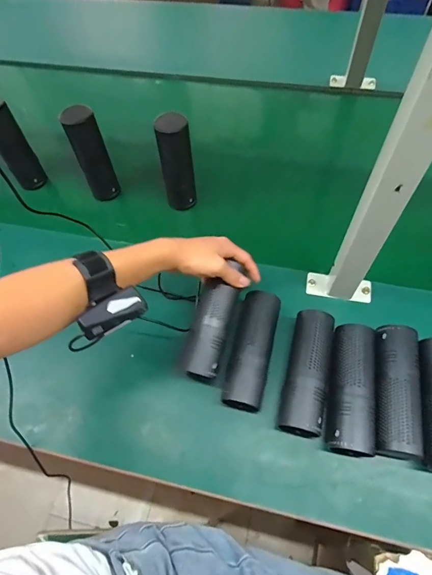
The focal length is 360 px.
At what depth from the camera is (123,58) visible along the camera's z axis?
1.331 meters

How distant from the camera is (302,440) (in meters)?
0.481

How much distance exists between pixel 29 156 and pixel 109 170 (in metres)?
0.156

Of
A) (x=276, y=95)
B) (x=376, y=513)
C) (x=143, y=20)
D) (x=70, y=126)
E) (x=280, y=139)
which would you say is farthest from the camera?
(x=280, y=139)

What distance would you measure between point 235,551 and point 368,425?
23.2 centimetres

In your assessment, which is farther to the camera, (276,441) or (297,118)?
(297,118)

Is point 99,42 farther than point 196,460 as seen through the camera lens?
Yes

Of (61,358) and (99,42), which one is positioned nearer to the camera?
(61,358)

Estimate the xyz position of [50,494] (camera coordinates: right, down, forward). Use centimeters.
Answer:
(-53.6, 67.0, 116.8)

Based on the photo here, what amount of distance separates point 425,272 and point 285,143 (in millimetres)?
1604

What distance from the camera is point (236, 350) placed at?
19.80 inches

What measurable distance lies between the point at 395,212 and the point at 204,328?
26.8 cm

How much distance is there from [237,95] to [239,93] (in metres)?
0.023

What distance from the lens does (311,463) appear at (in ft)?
1.527

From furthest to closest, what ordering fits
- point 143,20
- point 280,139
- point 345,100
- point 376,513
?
point 280,139 > point 143,20 > point 345,100 > point 376,513

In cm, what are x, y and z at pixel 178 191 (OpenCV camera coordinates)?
(-6.9, -17.5, 65.8)

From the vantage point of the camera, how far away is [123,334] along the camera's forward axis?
0.552 meters

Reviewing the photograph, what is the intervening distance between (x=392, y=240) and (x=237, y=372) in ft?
1.250

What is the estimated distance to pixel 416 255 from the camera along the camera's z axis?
24.84 inches

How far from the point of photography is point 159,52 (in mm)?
1300

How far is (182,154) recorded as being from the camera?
1.980 ft

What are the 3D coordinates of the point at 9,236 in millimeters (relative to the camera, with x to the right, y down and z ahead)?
(-396, -98, 694)

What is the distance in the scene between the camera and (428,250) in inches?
24.96
